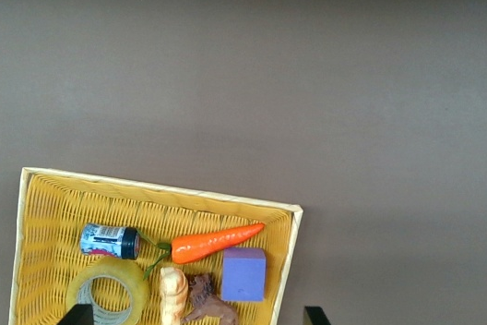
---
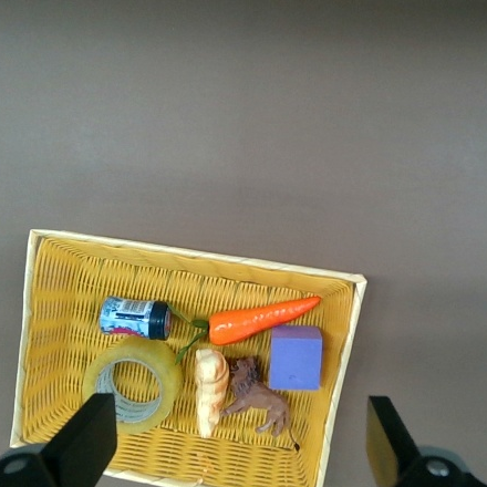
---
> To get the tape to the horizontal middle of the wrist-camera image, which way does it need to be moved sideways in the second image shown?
right
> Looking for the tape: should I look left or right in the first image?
left
